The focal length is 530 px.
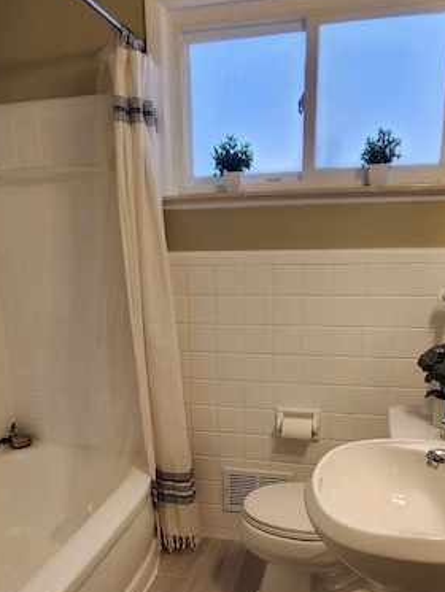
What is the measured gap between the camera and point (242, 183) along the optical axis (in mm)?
2164

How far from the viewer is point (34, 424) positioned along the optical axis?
2.37m

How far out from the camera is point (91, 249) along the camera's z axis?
2.24m

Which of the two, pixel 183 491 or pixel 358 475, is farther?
pixel 183 491

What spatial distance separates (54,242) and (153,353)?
670 millimetres

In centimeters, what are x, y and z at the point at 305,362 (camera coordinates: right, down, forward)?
(32, 28, 208)

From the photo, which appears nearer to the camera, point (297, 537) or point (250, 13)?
point (297, 537)

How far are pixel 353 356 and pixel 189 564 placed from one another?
1.07 meters

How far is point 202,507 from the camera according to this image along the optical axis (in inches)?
87.0

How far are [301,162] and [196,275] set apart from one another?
570 millimetres

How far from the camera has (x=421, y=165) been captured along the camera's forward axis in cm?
205

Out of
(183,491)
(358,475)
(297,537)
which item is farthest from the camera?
(183,491)

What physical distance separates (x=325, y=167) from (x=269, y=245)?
0.35 metres

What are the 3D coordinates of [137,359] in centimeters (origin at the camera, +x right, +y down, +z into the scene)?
(-32, 26, 199)

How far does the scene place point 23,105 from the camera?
90.0 inches

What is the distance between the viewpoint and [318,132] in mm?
2120

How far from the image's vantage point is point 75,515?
1945mm

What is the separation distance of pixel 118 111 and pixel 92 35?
415 millimetres

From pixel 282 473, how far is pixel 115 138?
1.42 m

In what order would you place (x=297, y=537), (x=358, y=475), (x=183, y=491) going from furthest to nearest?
(x=183, y=491)
(x=297, y=537)
(x=358, y=475)

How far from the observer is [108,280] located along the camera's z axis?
206 cm

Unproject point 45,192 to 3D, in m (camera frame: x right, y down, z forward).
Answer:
(-0.73, -0.39, 2.29)

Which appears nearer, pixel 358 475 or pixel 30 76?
pixel 358 475
